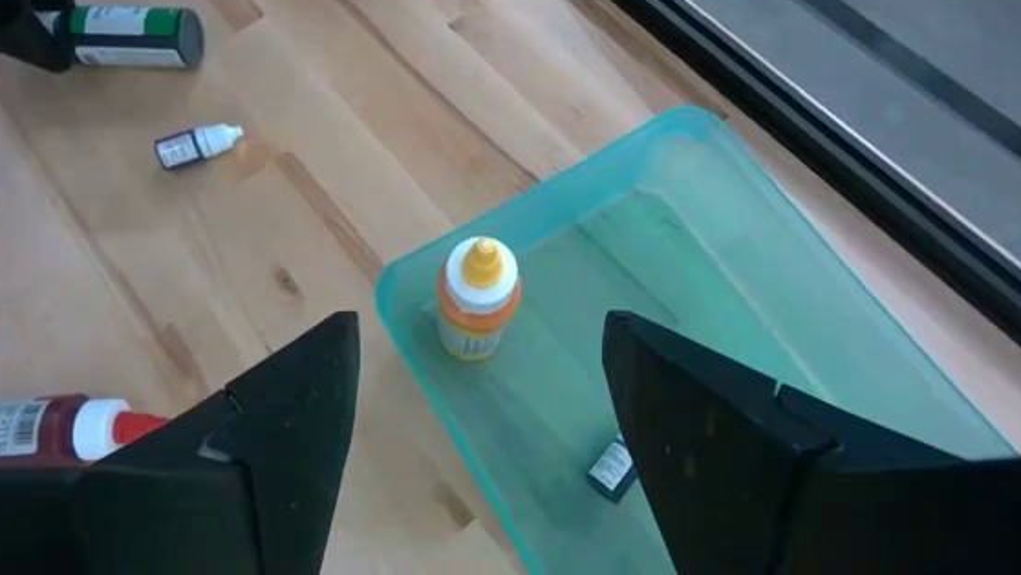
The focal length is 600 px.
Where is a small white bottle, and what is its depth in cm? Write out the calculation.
Pixel: (198, 143)
Edge pixels: (157, 157), (243, 130)
Size in the image = sqrt((243 - 157)**2 + (157 - 130)**2) = 90 px
Real size ~ 5.0 cm
Depth = focal length * real size / size in the image = 600 * 5.0 / 90 = 33.3 cm
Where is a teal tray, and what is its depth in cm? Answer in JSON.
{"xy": [657, 233], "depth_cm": 33.7}
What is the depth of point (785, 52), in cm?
149.2
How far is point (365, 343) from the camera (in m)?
0.315
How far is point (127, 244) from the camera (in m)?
0.337
